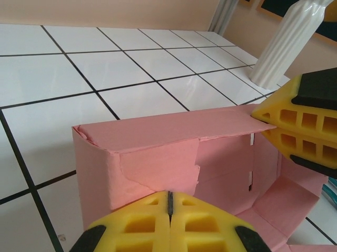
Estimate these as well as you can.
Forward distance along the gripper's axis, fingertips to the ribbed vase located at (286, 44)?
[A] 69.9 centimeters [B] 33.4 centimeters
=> [B] 33.4 centimeters
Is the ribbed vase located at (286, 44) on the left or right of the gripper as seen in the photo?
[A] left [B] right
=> [B] right
